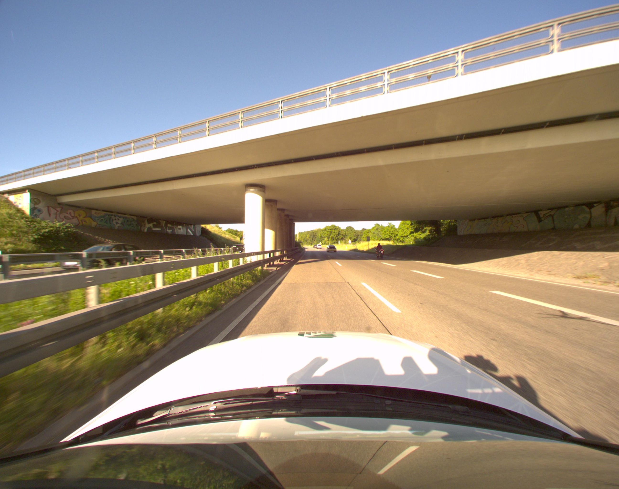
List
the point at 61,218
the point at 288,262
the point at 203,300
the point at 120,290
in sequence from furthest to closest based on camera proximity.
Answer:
the point at 61,218, the point at 288,262, the point at 203,300, the point at 120,290

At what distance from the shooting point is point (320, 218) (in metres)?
34.6

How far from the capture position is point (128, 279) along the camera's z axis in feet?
11.1

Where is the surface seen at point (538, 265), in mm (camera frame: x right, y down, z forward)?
(13300, 1297, 13703)

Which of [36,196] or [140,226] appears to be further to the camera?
[140,226]

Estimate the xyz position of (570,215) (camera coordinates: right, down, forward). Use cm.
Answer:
(2135, -230, 1928)

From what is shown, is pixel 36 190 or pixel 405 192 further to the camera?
pixel 36 190

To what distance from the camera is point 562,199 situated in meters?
17.6

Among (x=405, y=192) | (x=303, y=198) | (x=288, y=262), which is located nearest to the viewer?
(x=405, y=192)

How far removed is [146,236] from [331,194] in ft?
107

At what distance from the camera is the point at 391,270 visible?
43.7 ft

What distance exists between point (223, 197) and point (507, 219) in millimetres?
29491

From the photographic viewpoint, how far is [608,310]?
4.95m

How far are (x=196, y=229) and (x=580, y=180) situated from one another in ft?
195

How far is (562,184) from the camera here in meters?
13.3

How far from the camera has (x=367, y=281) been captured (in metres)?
9.51

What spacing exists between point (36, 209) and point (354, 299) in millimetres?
33186

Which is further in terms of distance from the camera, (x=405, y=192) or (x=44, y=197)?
(x=44, y=197)

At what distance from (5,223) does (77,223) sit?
7.63 metres

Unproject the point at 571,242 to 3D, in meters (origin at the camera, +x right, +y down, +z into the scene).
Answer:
(18.64, -0.06, 16.74)

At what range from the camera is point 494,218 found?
1074 inches

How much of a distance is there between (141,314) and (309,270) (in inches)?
454

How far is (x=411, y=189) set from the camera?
1523cm
